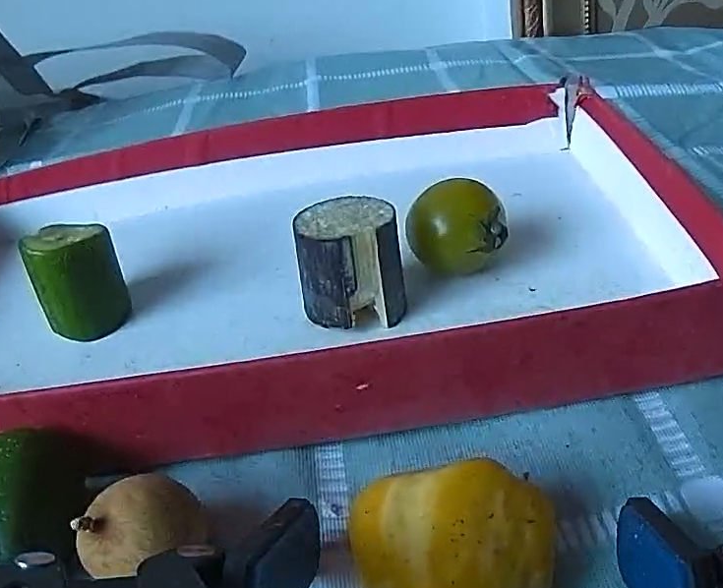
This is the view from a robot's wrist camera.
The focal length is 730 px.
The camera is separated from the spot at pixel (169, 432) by 0.189 m.
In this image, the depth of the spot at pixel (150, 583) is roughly 0.089 m.
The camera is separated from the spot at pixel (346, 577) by 0.160 m.
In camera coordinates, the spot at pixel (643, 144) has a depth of 0.268 m.
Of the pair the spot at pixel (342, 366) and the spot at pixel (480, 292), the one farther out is the spot at pixel (480, 292).
